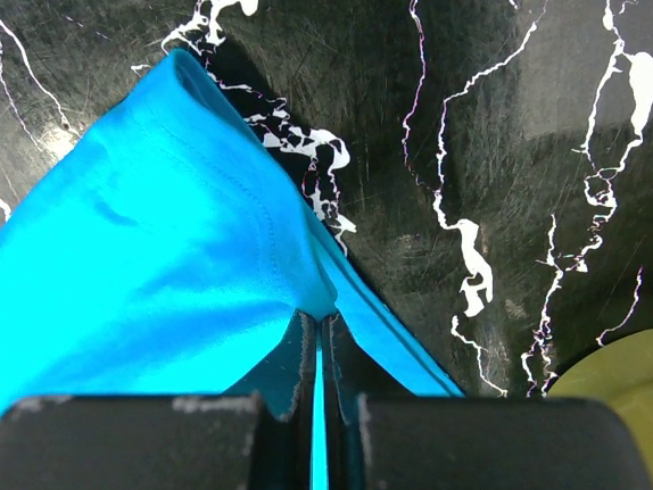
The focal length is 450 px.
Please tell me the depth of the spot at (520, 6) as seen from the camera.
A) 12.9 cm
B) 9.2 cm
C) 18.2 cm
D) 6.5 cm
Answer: A
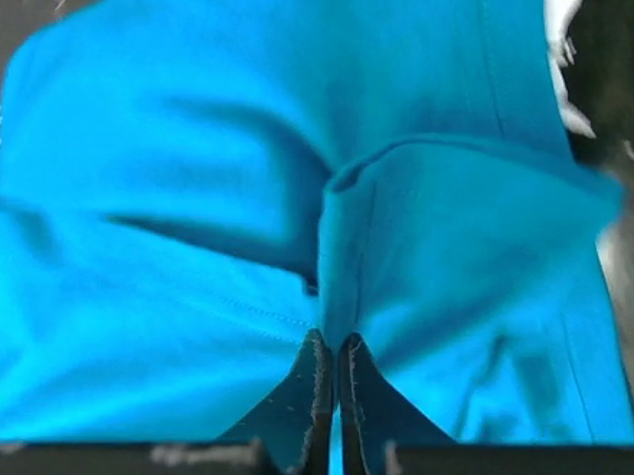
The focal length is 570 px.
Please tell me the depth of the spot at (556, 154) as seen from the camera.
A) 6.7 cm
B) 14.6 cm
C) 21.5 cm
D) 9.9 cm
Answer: B
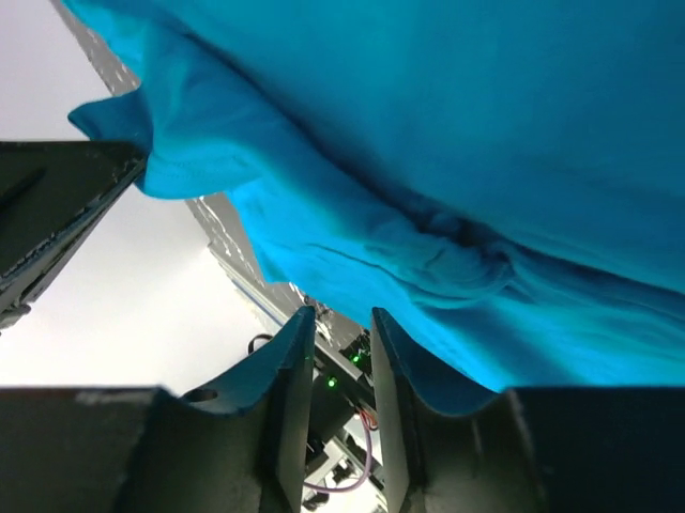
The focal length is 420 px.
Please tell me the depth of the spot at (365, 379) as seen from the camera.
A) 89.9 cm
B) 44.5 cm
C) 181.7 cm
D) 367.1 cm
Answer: B
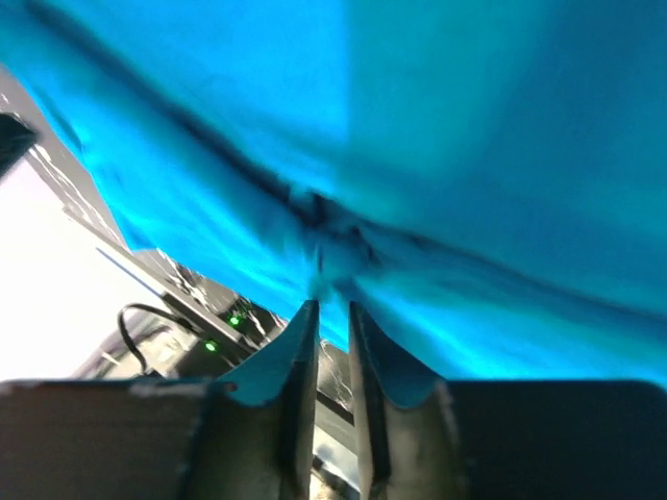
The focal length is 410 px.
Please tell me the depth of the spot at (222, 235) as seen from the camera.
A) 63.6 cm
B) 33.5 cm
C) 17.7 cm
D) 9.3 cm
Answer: C
